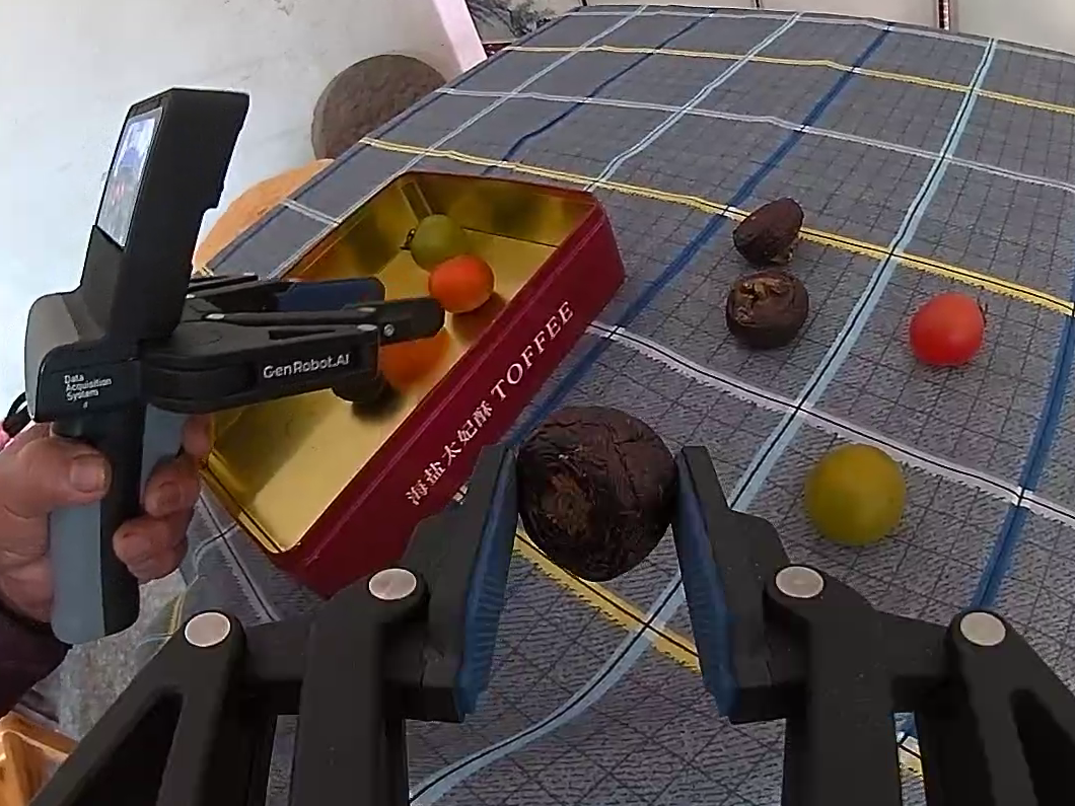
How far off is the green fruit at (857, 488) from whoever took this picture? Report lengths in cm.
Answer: 18.9
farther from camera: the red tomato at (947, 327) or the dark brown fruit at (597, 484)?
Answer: red tomato
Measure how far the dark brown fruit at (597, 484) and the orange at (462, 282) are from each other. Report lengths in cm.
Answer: 24.5
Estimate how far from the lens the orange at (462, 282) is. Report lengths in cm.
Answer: 33.9
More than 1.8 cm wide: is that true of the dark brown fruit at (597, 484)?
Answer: Yes
